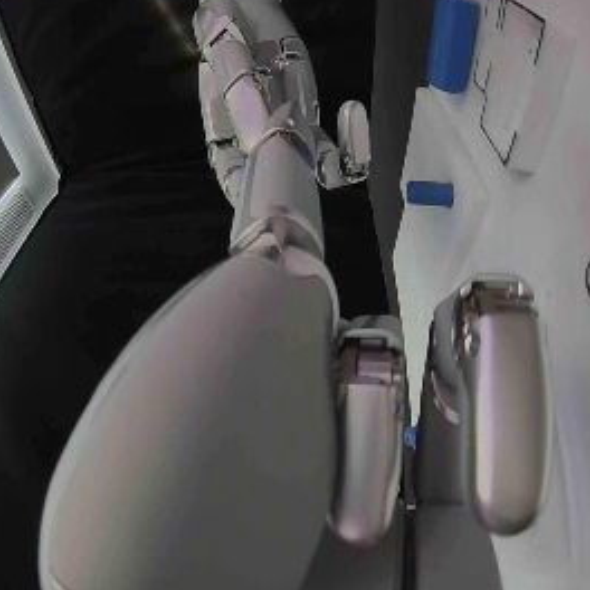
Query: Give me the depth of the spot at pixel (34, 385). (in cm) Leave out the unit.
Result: 68.0
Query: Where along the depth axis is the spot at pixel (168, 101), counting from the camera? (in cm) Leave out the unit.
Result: 99.7
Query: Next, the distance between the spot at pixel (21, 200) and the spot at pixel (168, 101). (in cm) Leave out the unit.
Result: 83.2
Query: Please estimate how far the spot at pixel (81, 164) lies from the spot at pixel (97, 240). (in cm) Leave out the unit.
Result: 59.0
